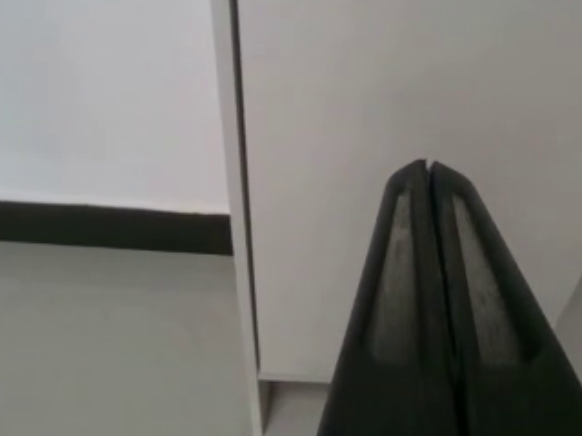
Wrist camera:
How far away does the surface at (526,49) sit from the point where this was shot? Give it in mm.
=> Estimated at 295 millimeters.
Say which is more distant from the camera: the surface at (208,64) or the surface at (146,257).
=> I think the surface at (146,257).
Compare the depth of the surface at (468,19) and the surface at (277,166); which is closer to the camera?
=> It looks like the surface at (468,19) is nearer.
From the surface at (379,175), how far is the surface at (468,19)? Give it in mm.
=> I get 110 millimeters.
